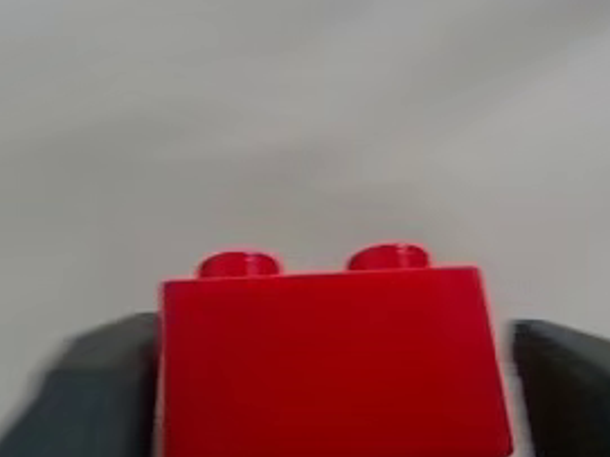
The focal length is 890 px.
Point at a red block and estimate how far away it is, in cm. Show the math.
Location: (327, 399)
Endpoints: (161, 396), (501, 382)
Span in the image = √((501 - 161)² + (396 - 382)²) = 340 px
Physical span ≈ 3.4 cm
Distance = focal length · physical span / span in the image = 890 · 3.4 / 340 = 8.9 cm
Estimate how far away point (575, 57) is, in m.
0.134
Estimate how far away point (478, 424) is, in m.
0.088
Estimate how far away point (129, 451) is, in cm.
8.2
